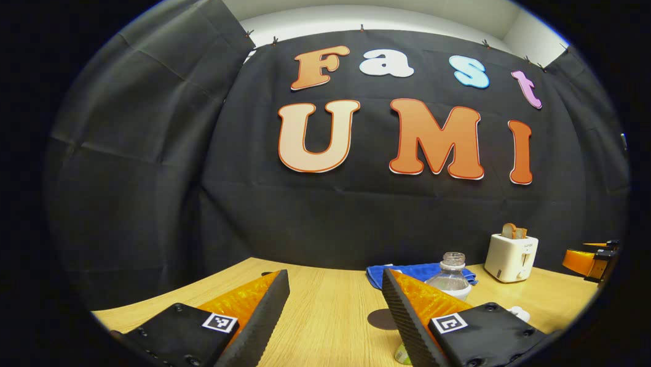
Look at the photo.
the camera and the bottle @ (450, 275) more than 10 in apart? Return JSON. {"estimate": false}
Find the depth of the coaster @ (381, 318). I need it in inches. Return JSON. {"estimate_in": 11.8}
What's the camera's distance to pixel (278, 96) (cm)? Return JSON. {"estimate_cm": 77.6}
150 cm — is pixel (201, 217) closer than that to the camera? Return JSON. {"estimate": true}
